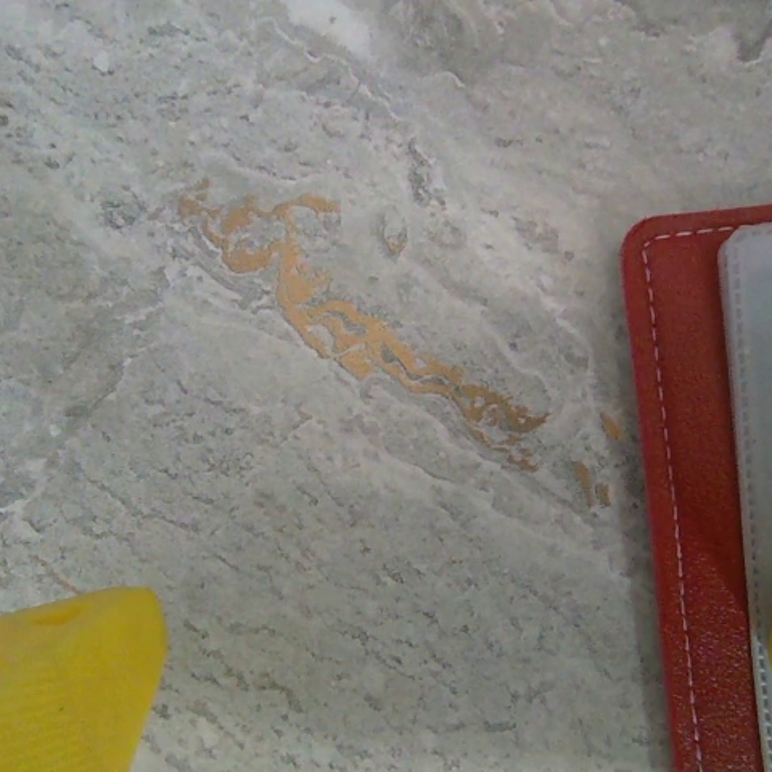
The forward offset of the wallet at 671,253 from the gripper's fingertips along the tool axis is 0.027 m.
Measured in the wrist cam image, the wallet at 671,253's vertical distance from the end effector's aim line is 0.049 m up.
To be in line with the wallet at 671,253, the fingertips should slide 0.031 m right.
